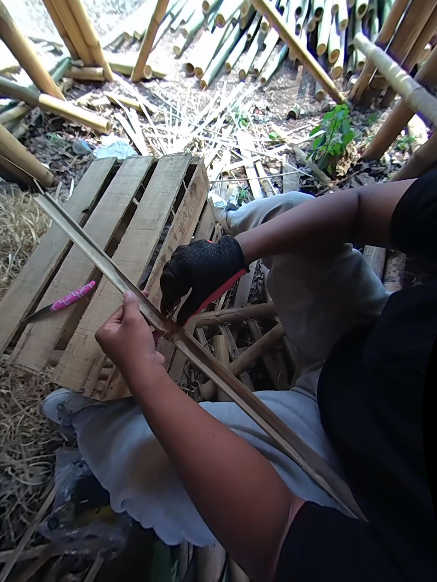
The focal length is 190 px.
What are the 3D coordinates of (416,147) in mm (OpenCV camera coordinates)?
(1046, -760, 1010)

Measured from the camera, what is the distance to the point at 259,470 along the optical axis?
9.62 inches

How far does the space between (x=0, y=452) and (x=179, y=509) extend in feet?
2.604

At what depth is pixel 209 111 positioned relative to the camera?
127.4cm

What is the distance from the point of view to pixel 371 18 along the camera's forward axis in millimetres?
1168

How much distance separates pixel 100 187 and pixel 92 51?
1.522 m

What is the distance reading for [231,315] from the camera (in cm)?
68.9

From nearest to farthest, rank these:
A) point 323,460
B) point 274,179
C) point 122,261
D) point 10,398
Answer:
1. point 323,460
2. point 122,261
3. point 10,398
4. point 274,179

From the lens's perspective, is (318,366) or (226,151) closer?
(318,366)

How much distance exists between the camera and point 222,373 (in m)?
0.304

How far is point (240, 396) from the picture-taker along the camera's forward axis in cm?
30.1

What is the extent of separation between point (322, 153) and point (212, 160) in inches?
22.58

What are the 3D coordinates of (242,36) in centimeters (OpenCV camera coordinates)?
(18.2, -193.5, 145.5)

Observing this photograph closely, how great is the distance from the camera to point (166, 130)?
3.913 feet

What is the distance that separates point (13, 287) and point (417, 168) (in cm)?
115.8

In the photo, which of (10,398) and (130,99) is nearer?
(10,398)

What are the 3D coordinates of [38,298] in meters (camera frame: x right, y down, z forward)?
(-0.403, 0.016, 0.429)

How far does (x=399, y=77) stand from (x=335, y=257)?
0.778m

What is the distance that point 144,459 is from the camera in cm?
27.1

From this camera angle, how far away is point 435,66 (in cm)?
68.4

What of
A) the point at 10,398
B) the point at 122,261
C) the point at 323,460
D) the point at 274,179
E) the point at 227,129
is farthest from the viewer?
the point at 227,129

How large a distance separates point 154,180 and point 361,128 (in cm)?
133.0

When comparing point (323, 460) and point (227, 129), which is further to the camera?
point (227, 129)
